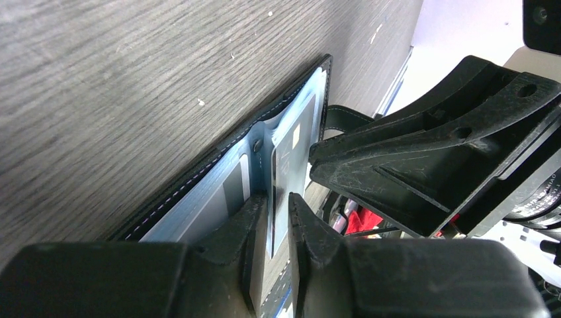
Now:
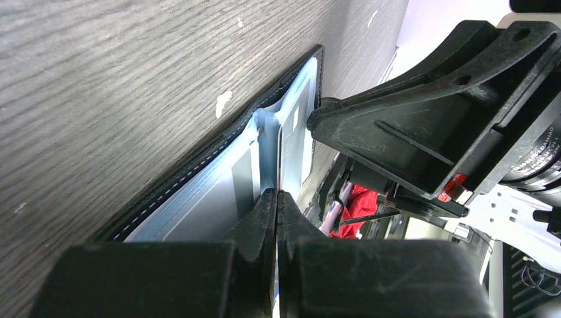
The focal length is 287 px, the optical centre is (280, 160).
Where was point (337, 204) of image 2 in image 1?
[341, 218]
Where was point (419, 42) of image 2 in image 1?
[436, 41]
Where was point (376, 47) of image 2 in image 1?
[384, 56]
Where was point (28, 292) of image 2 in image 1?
out of view
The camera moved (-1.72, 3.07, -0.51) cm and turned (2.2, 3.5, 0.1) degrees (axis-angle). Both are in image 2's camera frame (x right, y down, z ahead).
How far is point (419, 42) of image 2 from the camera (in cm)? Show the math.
In image 1: (436, 41)
Lens distortion: small
Without the rotation = (436, 41) rotated by (-2.2, -3.5, -0.1) degrees = (412, 57)
Disparity in y = 57 - 42 = 15 px
Pixels from centre = 57 - 160 = -103 px
Depth = (focal length × move down - pixels from centre × move ahead) / disparity = (287 × 3.07 - (-103) × (-0.51)) / 15 = (881.09 - 52.53) / 15 = 828.56 / 15 = 55.2 cm
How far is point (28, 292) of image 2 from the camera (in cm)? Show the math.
In image 1: out of view, so can't triangulate
Estimated depth ≈ 6.1 cm
